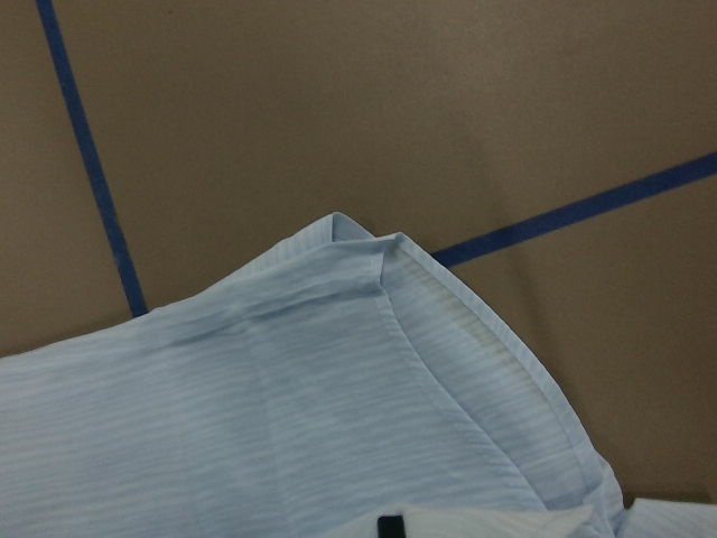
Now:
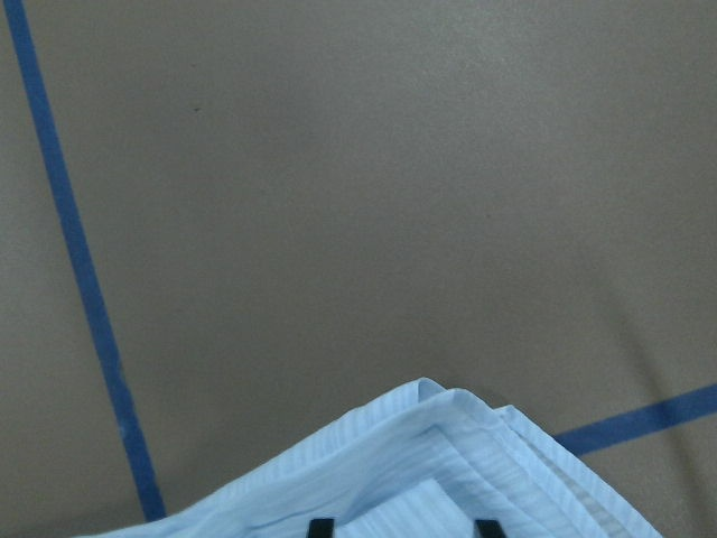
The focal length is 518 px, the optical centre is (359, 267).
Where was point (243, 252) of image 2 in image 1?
[206, 125]
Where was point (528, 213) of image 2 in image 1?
[419, 89]
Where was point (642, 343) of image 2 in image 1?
[497, 182]
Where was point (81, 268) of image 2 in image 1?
[83, 140]
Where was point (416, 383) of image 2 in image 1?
[331, 216]
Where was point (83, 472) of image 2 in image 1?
[88, 292]
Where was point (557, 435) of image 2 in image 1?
[434, 251]
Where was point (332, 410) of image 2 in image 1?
[272, 240]
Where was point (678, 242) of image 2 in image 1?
[526, 107]
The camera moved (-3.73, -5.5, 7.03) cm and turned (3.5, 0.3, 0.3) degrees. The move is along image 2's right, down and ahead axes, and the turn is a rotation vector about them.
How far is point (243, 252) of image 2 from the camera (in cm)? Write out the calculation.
In image 1: (206, 125)
Lens distortion: small
Corrected for the turn = (206, 125) rotated by (-3.5, -0.3, -0.3) degrees = (205, 159)
Shift in y = 159 - 252 = -93 px
Pixels from centre = 159 - 267 = -108 px
Depth = (focal length × move down - pixels from centre × move ahead) / shift = (518 × (-5.5) - (-108) × 7.03) / (-93) = (-2849 - (-759.24)) / (-93) = -2089.76 / (-93) = 22.5 cm
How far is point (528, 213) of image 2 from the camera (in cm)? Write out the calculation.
In image 1: (419, 89)
Lens distortion: small
Corrected for the turn = (419, 89) rotated by (-3.5, -0.3, -0.3) degrees = (414, 123)
Shift in x = 414 - 528 = -114 px
Pixels from centre = 414 - 359 = 55 px
Depth = (focal length × move right - pixels from centre × move ahead) / shift = (518 × (-3.73) - 55 × 7.03) / (-114) = (-1932.14 - 386.65) / (-114) = -2318.79 / (-114) = 20.3 cm
